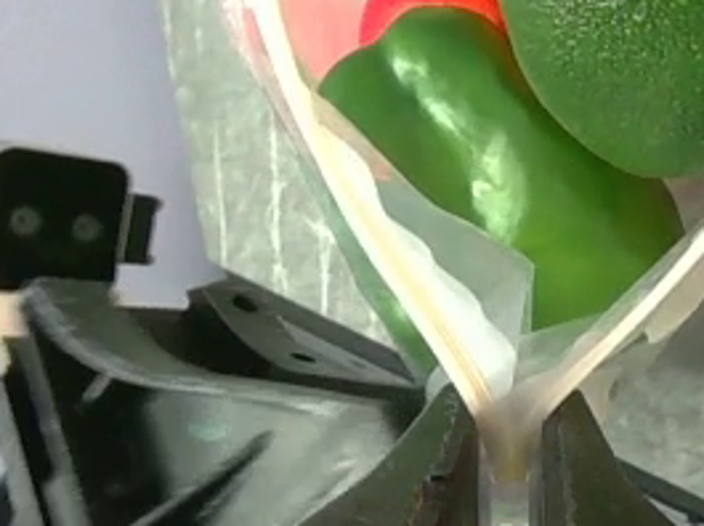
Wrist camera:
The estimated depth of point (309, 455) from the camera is 21.4 cm.
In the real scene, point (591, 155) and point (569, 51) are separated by 2.7 cm, point to point.
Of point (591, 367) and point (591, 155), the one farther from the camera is point (591, 155).
